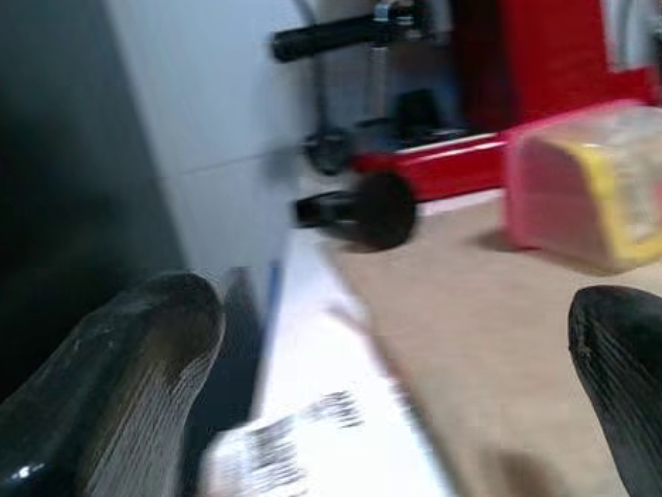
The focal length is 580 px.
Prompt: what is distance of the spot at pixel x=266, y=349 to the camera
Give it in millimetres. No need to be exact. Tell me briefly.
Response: 259 millimetres.

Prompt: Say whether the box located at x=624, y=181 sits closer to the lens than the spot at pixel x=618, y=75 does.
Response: yes

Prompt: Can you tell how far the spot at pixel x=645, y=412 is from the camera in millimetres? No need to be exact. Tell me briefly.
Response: Somewhere near 76 millimetres.

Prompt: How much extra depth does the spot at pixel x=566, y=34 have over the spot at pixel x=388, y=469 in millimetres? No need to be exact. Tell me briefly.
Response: by 287 millimetres

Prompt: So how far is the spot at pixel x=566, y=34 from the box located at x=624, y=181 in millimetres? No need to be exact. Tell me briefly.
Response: Just about 247 millimetres.

